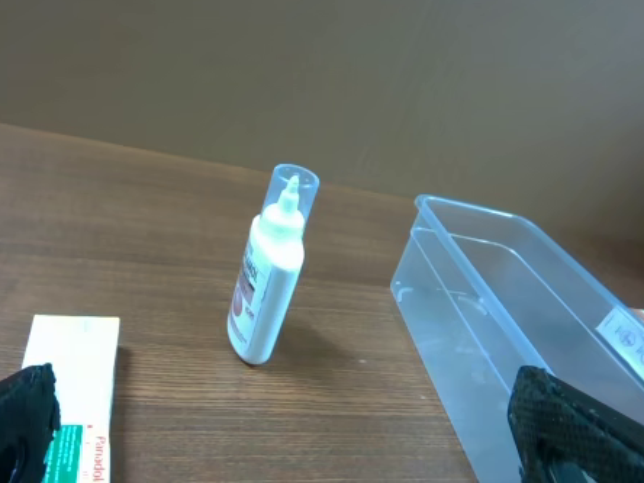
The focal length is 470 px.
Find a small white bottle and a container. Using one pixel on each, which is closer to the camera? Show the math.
Small white bottle: pixel (274, 256), depth ≈ 28.8 cm
Container: pixel (490, 251), depth ≈ 47.1 cm
Compare the depths: 28.8 < 47.1
Answer: small white bottle
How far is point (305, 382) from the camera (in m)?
0.33
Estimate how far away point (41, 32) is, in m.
0.50
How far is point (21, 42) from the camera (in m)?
0.50
